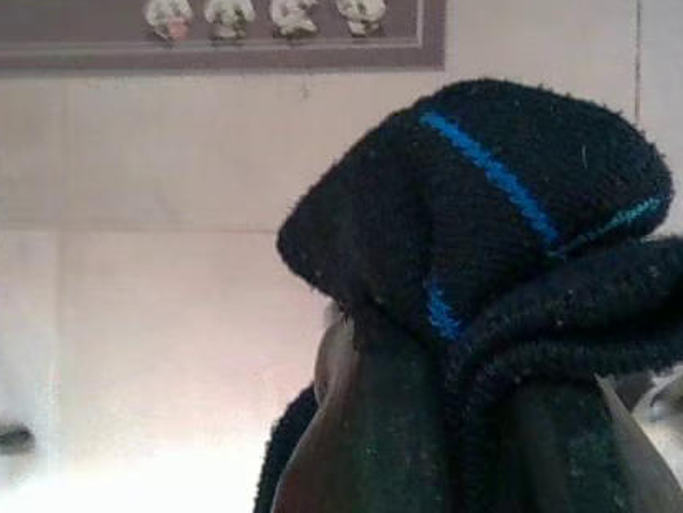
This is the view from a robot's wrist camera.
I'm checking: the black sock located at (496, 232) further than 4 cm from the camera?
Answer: yes
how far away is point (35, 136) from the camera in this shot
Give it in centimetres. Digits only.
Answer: 71.7
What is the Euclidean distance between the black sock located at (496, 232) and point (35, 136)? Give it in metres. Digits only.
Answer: 0.735
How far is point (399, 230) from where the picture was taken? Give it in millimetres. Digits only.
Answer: 79
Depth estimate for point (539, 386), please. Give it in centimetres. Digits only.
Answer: 6.4
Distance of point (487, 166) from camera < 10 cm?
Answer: yes
